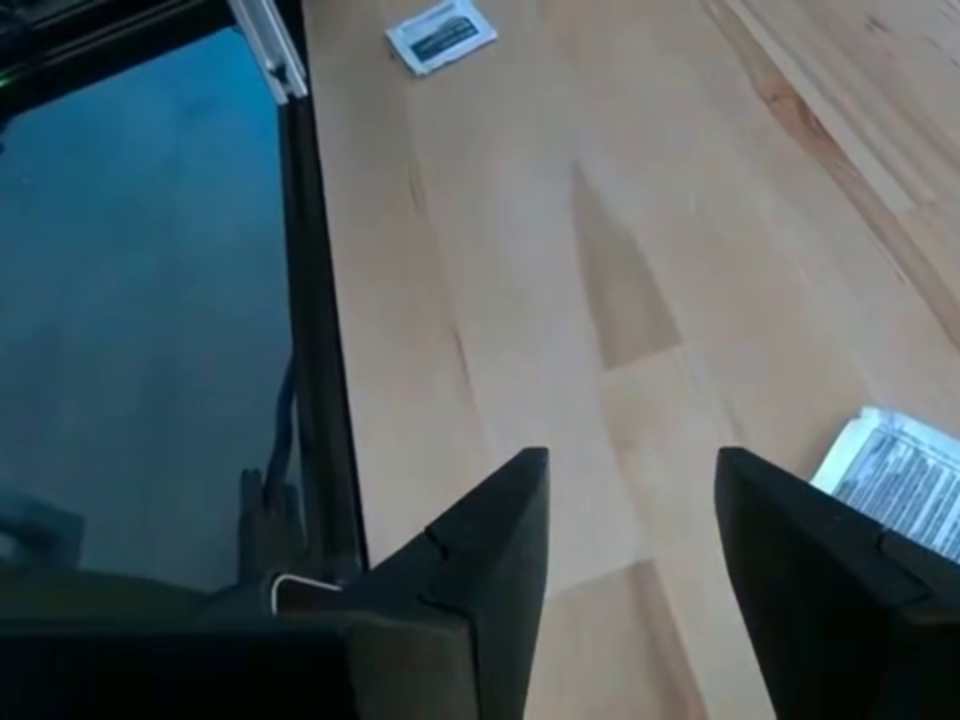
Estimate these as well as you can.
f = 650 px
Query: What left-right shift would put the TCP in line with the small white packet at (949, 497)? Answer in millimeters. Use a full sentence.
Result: Compared with the fingertips, the small white packet at (949, 497) sits off to the side by 101 millimeters to the right.
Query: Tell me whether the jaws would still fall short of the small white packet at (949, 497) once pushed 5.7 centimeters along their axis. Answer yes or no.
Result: yes
